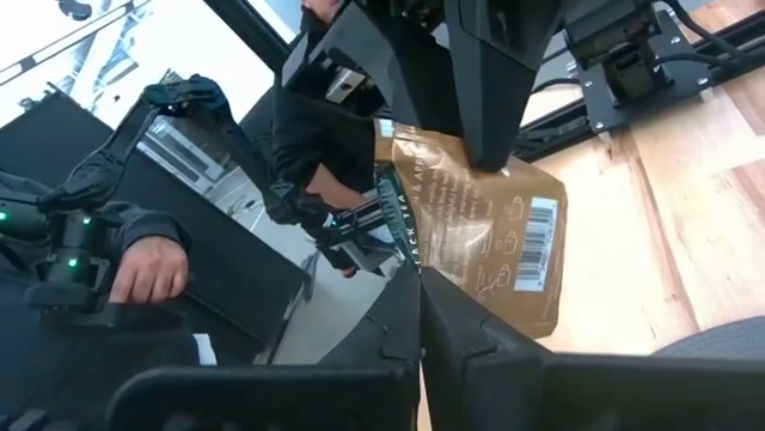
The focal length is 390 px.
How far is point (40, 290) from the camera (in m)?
0.480
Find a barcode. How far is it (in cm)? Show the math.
Position in the image: (543, 211)
Edge pixels: (528, 291), (546, 198)
Size in the image = √((546 - 528)² + (291 - 198)²) = 95 px
True size ≈ 3.1 cm
Distance from the camera = focal length · true size / size in the image = 390 · 3.1 / 95 = 12.7 cm
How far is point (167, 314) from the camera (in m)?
0.644
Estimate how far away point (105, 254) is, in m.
0.549
